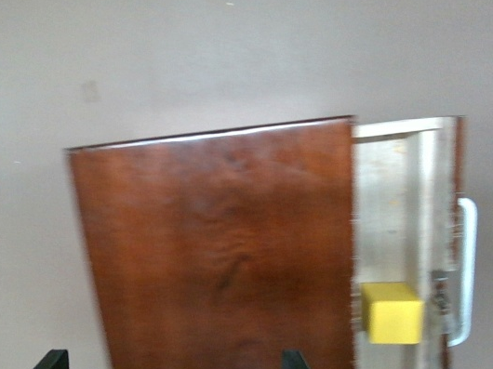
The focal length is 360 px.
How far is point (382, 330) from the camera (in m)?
0.368
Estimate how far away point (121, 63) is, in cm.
50.7
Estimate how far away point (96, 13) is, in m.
0.494
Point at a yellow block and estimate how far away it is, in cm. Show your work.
Position in the image: (393, 309)
Edges: (392, 283), (392, 343)
Size in the image = 343 - 283 = 60 px
Real size: about 6.4 cm
Distance from the camera = focal length * real size / size in the image = 360 * 6.4 / 60 = 38.4 cm
